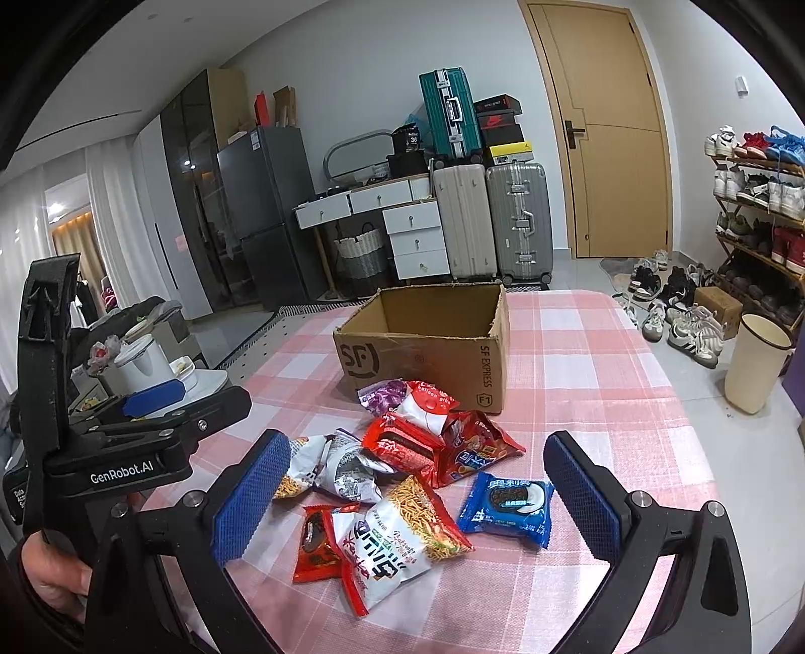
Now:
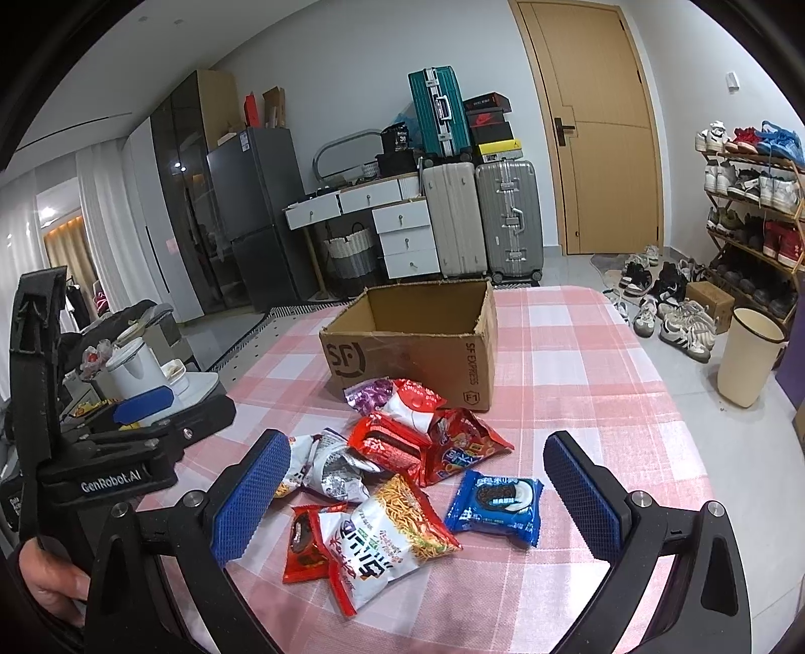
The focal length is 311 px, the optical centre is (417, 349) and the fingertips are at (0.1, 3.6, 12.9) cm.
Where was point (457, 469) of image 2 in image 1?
[470, 471]
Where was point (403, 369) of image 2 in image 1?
[417, 370]
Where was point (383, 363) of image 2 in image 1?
[396, 365]
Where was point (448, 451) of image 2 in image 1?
[461, 452]
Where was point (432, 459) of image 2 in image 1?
[445, 461]
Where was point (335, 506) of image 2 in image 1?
[347, 506]
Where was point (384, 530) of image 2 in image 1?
[398, 530]
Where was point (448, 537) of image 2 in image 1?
[460, 538]
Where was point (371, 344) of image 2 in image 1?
[384, 345]
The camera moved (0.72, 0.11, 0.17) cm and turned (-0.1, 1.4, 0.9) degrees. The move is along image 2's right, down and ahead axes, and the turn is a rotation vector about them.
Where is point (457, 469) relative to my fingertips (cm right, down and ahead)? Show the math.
Same point in image 1: (470, 471)
Lens distortion: small
Corrected for the turn = (470, 471) rotated by (0.1, -1.4, -0.9) degrees = (464, 469)
Shift in x = 464 - 457 = 7 px, too small to triangulate
Estimated depth ~ 27.0 cm
Right of the camera ~ 3.7 cm
Down from the camera ~ 11.1 cm
Offset = (right, down, depth) - fingertips = (3.7, 11.1, 27.0) - (0.1, 3.6, 12.9) = (3.6, 7.5, 14.1) cm
Between the fingers? no
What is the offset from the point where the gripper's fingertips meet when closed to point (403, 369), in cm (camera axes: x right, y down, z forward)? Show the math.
Same point in image 1: (417, 370)
Lens distortion: small
Corrected for the turn = (417, 370) rotated by (0.1, -1.4, -0.9) degrees = (410, 370)
Shift in x = 410 - 403 = 7 px, too small to triangulate
Estimated depth ~ 34.1 cm
Right of the camera = (x - centre x) * depth / focal length = (403 - 417) * 34.1 / 311 = -1.5 cm
Down from the camera = (y - centre y) * depth / focal length = (369 - 349) * 34.1 / 311 = 2.2 cm
Offset = (right, down, depth) - fingertips = (-1.5, 2.2, 34.1) - (0.1, 3.6, 12.9) = (-1.6, -1.4, 21.2) cm
Between the fingers? no
